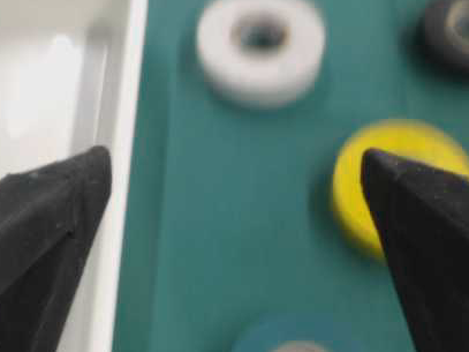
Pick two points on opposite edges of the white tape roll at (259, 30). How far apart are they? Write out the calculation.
Actual size ~ 7.5 cm
Opposite edges: (197, 45), (324, 45)
Size in the image = 324 - 197 = 127 px
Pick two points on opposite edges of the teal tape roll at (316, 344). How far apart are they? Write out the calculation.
Actual size ~ 6.4 cm
Opposite edges: (233, 348), (363, 348)
Size in the image = 363 - 233 = 130 px
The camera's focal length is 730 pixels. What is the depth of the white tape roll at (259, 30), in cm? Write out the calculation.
Depth = focal length * actual size / size in the image = 730 * 7.5 / 127 = 43.1 cm
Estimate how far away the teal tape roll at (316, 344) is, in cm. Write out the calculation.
Depth = focal length * actual size / size in the image = 730 * 6.4 / 130 = 35.9 cm
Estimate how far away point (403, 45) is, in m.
0.458
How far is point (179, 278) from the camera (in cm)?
37.5
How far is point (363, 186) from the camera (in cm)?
16.6
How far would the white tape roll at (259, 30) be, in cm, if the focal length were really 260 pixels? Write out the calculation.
Depth = focal length * actual size / size in the image = 260 * 7.5 / 127 = 15.4 cm
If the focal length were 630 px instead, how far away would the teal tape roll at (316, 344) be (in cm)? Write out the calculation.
Depth = focal length * actual size / size in the image = 630 * 6.4 / 130 = 31.0 cm
